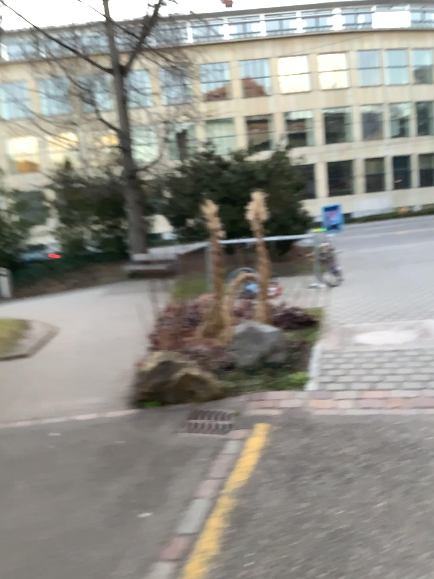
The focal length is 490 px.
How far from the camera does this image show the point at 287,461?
302cm

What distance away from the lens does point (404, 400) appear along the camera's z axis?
12.3 ft

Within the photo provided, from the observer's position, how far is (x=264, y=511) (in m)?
2.51

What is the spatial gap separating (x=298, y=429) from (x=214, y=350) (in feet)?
5.39

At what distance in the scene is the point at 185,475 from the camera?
9.79 ft

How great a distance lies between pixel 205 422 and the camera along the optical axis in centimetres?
377

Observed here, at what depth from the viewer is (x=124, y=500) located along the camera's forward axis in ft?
9.02

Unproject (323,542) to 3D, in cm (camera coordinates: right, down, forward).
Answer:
(49, 118, 221)

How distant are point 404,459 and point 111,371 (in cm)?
301

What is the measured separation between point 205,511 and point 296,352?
98.0 inches

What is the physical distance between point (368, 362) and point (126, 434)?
235cm

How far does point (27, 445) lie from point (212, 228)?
8.44 ft

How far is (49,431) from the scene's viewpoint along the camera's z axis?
380 cm

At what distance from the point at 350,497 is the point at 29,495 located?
184 centimetres

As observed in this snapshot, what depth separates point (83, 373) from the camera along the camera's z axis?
4.90m

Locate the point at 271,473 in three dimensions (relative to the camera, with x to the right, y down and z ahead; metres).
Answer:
(0.33, 1.13, 2.90)

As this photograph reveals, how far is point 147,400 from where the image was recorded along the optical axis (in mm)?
4266

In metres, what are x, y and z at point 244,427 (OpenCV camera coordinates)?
(0.21, 1.08, 3.64)
